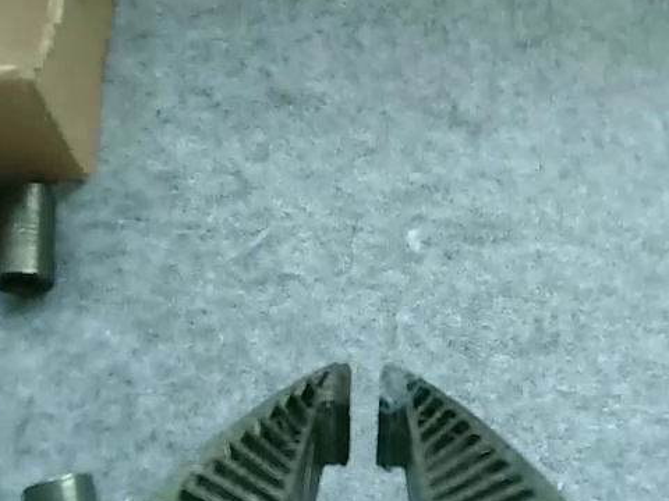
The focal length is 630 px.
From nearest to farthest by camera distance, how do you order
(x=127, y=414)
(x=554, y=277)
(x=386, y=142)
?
1. (x=127, y=414)
2. (x=554, y=277)
3. (x=386, y=142)

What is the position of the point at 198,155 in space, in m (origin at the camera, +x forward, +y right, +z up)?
(0.245, -0.051, 0.036)

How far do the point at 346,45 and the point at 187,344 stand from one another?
0.146 metres

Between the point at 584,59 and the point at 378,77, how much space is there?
9.6 centimetres

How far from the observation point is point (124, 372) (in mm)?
205

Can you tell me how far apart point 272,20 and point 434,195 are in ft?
0.359

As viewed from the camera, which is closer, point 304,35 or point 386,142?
point 386,142

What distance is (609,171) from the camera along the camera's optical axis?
249 millimetres

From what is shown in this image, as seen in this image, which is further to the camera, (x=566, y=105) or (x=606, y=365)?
(x=566, y=105)

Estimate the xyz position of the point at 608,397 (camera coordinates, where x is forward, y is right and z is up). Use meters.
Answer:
(0.206, 0.093, -0.050)

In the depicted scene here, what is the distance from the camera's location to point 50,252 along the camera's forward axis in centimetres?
21.5

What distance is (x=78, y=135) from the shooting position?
0.227 m

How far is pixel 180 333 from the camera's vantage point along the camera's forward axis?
0.212m

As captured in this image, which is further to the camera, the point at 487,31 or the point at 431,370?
the point at 487,31

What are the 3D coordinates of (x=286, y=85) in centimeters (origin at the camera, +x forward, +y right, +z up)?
(26.3, -1.9, 6.8)

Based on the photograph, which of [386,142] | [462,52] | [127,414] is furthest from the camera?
[462,52]

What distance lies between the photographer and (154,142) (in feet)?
0.810

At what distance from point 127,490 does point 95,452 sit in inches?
0.60

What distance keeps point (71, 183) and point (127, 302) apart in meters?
0.053

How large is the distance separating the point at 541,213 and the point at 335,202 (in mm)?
80

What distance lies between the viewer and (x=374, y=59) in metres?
0.272

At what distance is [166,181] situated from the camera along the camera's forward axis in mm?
239

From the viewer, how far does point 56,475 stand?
190 mm
